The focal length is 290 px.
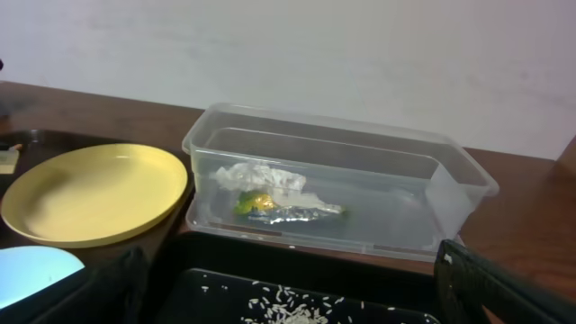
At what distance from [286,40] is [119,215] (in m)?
0.401

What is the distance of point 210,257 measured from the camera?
0.897 ft

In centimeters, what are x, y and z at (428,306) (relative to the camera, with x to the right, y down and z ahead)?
(13.0, 13.2, 26.3)

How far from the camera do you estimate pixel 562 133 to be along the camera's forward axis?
1.910 ft

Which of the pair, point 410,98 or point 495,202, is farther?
point 410,98

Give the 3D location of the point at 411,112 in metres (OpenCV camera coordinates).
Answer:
(0.254, -0.098, 0.584)

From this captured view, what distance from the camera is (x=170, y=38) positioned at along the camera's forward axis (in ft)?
1.806

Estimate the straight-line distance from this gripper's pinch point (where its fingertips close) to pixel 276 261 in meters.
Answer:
0.185

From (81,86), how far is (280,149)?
495 mm

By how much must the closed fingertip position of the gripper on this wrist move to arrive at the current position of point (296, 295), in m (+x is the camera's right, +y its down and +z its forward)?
(0.011, 0.089, 0.172)

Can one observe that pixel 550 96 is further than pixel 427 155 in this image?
Yes

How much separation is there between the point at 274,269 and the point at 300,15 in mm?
433

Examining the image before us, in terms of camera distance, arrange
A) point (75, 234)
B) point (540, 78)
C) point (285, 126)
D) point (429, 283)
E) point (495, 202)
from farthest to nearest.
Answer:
1. point (540, 78)
2. point (495, 202)
3. point (285, 126)
4. point (75, 234)
5. point (429, 283)

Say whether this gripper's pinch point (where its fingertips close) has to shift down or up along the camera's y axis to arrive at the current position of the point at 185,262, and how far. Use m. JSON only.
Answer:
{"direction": "down", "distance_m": 0.060}

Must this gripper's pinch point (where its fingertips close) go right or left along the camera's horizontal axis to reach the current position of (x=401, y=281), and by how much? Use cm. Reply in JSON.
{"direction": "right", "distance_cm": 10.4}

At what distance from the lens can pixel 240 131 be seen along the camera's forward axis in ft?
1.260

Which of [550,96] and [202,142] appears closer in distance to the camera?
[202,142]

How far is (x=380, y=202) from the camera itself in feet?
1.261

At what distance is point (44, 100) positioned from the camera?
0.563 meters

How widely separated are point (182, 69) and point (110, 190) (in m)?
0.310

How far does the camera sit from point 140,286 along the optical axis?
9.3 centimetres

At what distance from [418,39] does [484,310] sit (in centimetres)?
54.9

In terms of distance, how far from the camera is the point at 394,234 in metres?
0.351

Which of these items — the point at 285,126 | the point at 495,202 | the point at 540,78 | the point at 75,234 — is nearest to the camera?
the point at 75,234

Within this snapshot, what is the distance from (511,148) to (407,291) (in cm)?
52.3

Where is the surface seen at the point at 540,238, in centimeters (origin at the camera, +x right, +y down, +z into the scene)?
(34.1, 10.4, 38.6)

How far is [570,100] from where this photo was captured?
55.0cm
